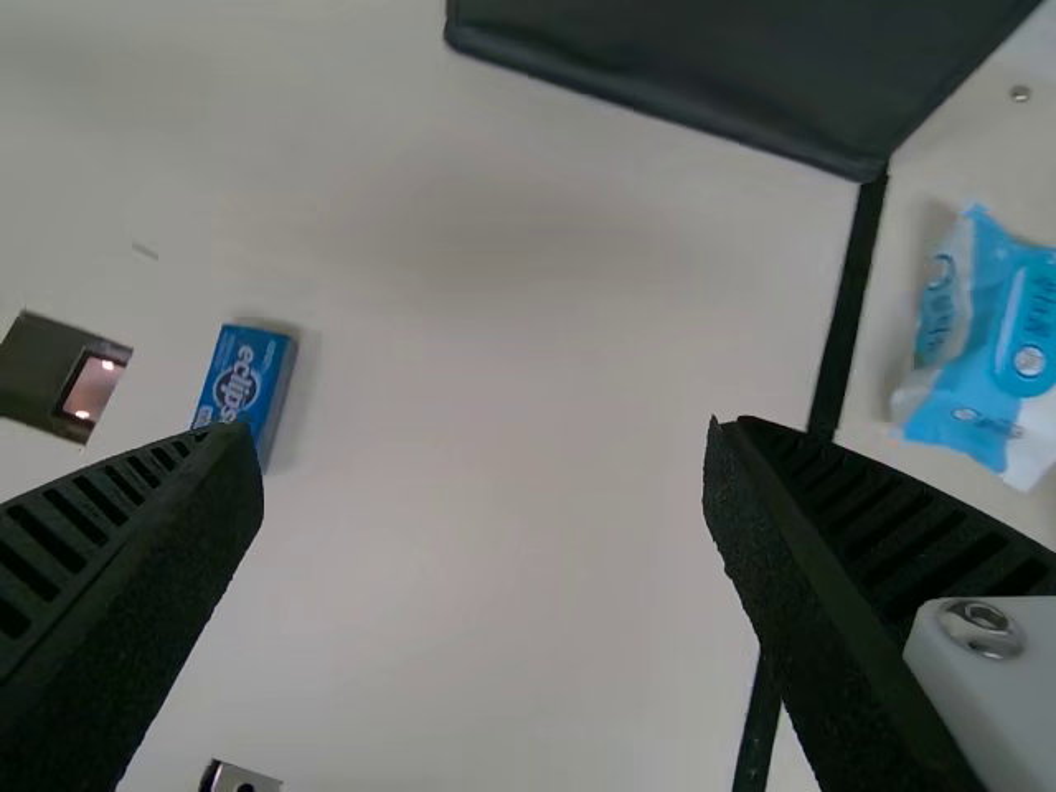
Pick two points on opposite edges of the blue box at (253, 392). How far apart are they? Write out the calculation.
True span ~ 4.2 cm
Endpoints: (205, 379), (282, 401)
Span in the image = sqrt((282 - 205)**2 + (401 - 379)**2) = 80 px
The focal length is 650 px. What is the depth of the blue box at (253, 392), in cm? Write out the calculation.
Distance from the camera = focal length * true span / span in the image = 650 * 4.2 / 80 = 34.1 cm
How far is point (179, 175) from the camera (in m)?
0.39
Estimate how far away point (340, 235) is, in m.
0.39
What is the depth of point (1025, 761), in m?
0.05
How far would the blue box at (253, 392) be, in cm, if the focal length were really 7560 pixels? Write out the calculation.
Distance from the camera = focal length * true span / span in the image = 7560 * 4.2 / 80 = 396.9 cm
